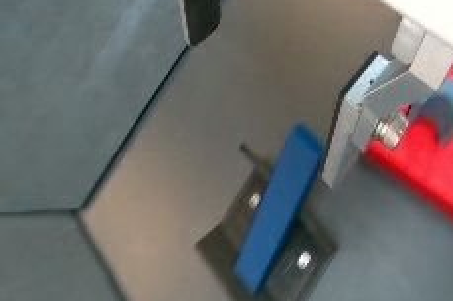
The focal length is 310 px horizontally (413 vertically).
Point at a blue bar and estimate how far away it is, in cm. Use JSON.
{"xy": [299, 161], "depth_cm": 26.6}
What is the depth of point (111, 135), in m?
0.435
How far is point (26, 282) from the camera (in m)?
0.384
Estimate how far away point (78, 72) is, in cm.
40.8
